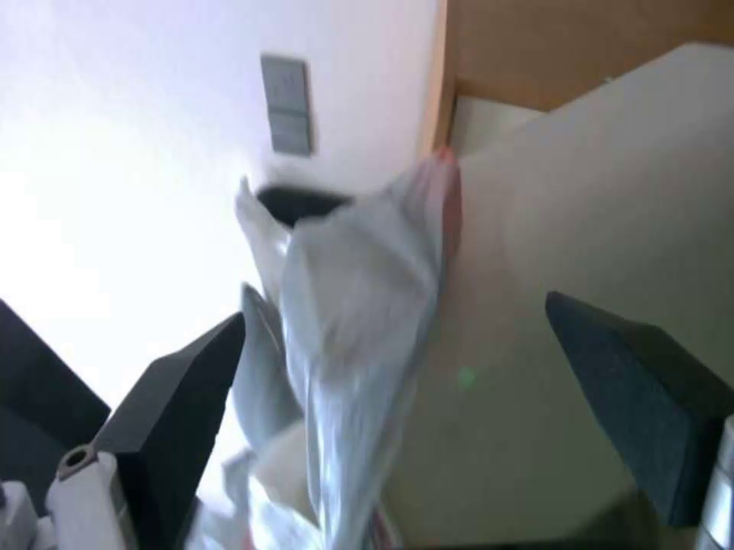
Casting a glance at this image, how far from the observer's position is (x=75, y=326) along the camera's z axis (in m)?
1.68

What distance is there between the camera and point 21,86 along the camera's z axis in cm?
86.7

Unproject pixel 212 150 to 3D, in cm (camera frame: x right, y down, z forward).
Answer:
(-37.4, -22.9, 89.0)

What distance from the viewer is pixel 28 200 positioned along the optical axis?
1.14m

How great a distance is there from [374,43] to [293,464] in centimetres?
54.6

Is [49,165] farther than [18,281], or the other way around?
[18,281]

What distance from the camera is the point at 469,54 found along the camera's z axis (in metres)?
0.34

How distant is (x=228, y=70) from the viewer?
29.66 inches

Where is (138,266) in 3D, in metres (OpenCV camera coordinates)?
(-0.790, -0.027, 1.274)

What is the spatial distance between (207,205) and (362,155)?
18.46 inches

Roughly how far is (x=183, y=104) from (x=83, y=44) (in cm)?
20.6

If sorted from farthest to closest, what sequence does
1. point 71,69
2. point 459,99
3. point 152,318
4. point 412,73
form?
point 152,318, point 71,69, point 412,73, point 459,99

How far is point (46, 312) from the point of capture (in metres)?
1.56

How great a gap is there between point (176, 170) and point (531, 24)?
0.88 metres

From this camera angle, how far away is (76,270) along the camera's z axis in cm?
135.3

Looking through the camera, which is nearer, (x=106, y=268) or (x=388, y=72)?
(x=388, y=72)

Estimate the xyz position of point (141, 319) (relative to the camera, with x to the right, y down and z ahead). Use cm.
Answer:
(-93.4, 13.1, 152.7)

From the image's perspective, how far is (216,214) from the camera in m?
1.04

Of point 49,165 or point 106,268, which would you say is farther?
point 106,268

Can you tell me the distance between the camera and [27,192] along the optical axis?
1.11 m

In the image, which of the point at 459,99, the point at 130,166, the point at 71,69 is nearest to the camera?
the point at 459,99

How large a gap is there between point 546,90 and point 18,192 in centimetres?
145.4

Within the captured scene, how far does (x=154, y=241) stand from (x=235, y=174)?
16.80 inches
